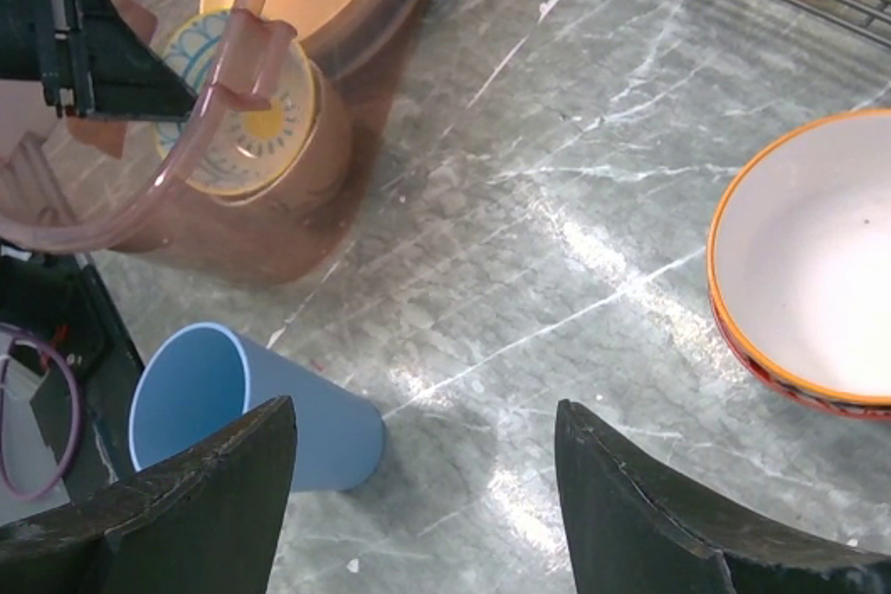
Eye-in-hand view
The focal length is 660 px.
Q: Give the lateral move that would center the gripper on the red-patterned ceramic bowl at x=841, y=233. (Unit: metres)
A: right: 0.174
Q: How far does the hand have to reach forward to get level with the red-patterned ceramic bowl at x=841, y=233 (metres)? Digits only.
A: 0.133
